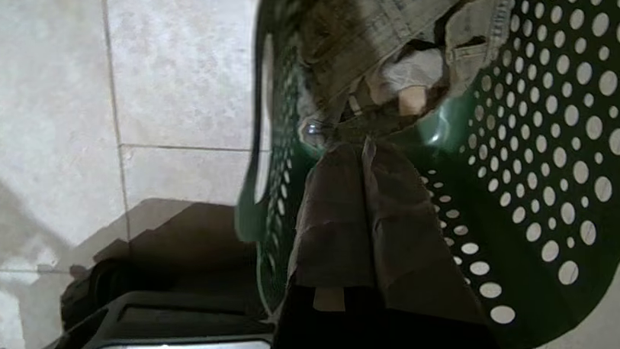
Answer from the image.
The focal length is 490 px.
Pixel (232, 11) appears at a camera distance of 577 mm.
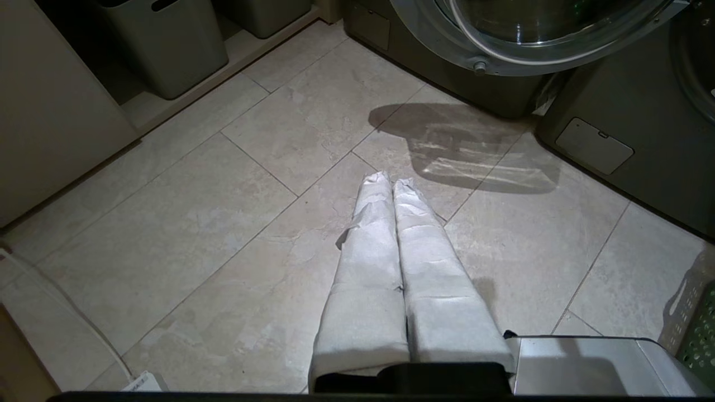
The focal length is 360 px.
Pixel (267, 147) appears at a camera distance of 1066 mm.
